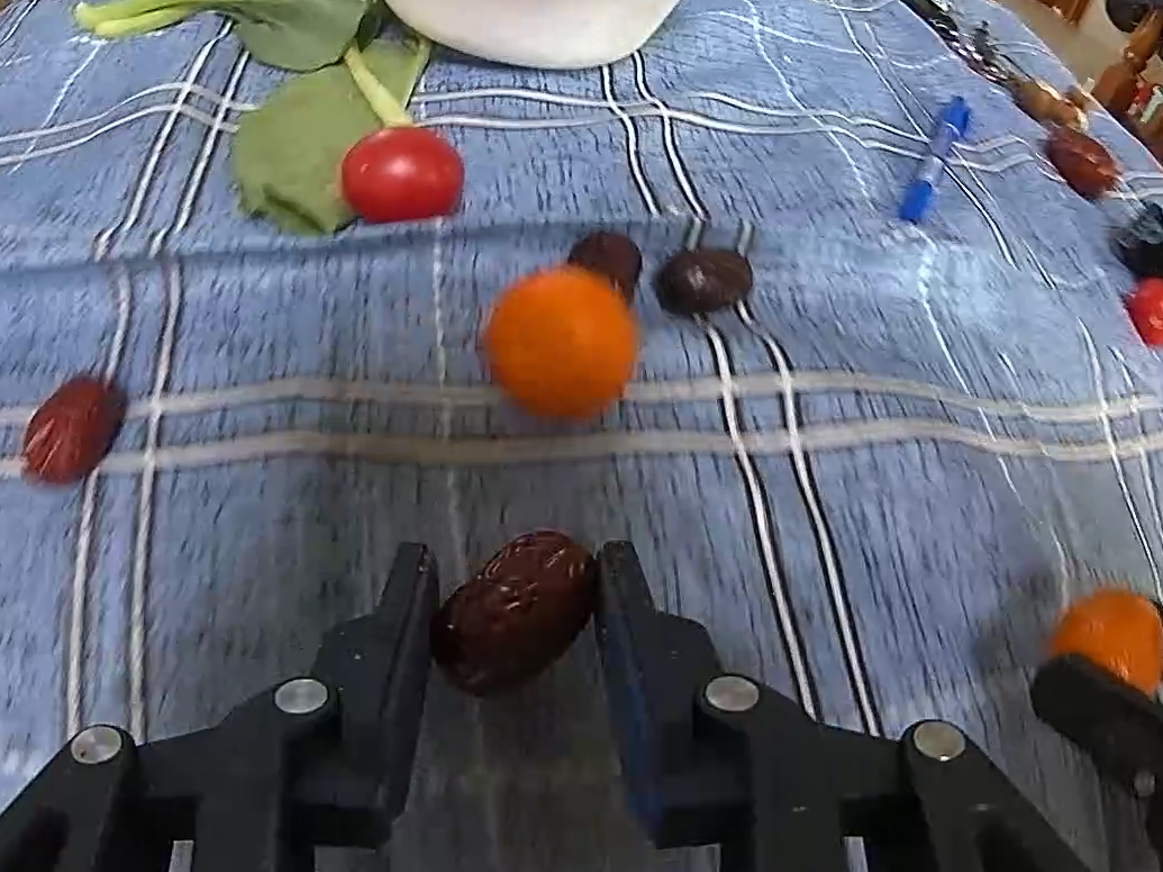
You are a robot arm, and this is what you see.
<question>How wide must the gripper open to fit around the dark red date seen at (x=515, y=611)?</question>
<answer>2.0 centimeters</answer>
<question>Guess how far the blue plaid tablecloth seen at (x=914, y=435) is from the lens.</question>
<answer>16.7 centimeters</answer>
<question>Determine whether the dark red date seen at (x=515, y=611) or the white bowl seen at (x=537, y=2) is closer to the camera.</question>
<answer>the dark red date</answer>
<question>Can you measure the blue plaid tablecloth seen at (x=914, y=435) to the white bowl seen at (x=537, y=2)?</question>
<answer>17.7 centimeters</answer>
